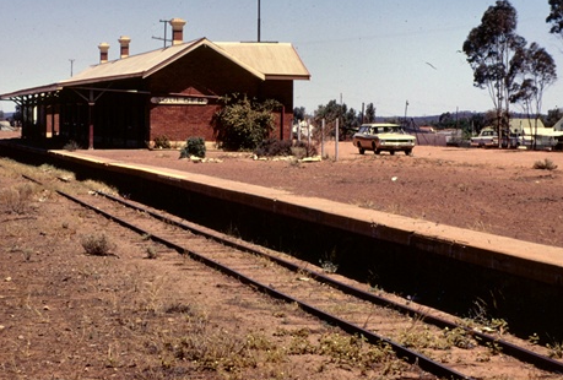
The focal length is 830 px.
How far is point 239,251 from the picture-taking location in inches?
537

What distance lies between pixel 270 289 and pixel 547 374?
150 inches

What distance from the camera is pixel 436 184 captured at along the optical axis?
23730mm

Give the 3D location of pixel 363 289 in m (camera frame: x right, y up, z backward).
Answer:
(1.02, -1.25, -10.38)

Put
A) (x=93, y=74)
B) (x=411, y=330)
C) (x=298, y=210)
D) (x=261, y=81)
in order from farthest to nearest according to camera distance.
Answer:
(x=93, y=74) → (x=261, y=81) → (x=298, y=210) → (x=411, y=330)

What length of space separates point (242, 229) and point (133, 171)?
7.75m

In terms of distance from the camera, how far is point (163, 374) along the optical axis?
21.6ft

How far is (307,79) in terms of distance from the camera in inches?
1598

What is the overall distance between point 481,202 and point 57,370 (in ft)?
43.6

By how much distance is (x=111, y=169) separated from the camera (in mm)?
25749

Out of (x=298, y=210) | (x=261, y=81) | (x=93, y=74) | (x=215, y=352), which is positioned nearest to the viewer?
(x=215, y=352)

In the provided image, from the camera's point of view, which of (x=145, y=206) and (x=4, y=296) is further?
(x=145, y=206)

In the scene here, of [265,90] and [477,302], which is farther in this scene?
[265,90]

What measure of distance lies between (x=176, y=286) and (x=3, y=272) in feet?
8.21

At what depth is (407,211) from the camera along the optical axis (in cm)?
1598

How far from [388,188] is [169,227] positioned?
7.31m

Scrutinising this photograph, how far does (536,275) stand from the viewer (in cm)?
830

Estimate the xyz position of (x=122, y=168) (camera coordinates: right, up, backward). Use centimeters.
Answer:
(-468, 63, -2412)

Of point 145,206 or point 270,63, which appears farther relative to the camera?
point 270,63

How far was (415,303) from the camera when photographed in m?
9.72

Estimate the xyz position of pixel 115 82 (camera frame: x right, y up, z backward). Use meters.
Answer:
(-8.34, 5.40, -41.36)

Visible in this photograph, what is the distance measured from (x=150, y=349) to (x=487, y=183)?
61.9 feet

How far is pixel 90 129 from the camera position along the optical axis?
3786cm
